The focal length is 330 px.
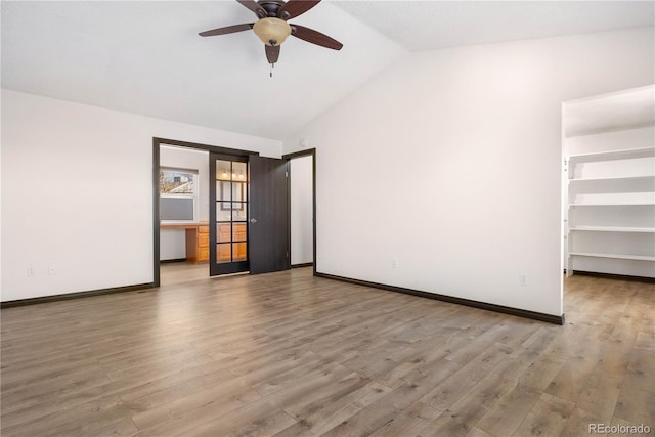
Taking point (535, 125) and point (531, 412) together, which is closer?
point (531, 412)

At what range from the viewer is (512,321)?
3.23 m

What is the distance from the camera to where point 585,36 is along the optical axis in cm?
300

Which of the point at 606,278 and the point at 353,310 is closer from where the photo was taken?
the point at 353,310

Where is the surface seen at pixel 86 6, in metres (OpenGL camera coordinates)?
(-2.09, 1.83, -2.83)

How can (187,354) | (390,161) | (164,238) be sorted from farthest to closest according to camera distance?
1. (164,238)
2. (390,161)
3. (187,354)

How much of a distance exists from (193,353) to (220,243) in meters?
3.33

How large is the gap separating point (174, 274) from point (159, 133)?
99.0 inches

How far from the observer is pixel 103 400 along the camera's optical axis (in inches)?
73.8

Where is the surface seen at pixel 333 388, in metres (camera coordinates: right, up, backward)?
(0.03, -1.04, -2.00)

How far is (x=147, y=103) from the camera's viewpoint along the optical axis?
4.36m

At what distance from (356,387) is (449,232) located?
2.49 metres

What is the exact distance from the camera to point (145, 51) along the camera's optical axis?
3473mm

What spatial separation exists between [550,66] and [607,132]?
335 cm

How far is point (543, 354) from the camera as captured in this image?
8.14 ft

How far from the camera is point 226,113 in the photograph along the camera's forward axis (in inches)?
195

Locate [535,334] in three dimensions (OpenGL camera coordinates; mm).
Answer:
(1854, -1029, -2904)

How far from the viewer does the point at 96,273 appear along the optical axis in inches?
169

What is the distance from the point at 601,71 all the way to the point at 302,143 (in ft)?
13.5

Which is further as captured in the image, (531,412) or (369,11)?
(369,11)

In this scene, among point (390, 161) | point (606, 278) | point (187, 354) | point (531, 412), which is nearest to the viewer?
point (531, 412)

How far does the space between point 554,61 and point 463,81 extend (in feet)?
2.92

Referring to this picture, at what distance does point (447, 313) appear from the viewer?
11.5 feet
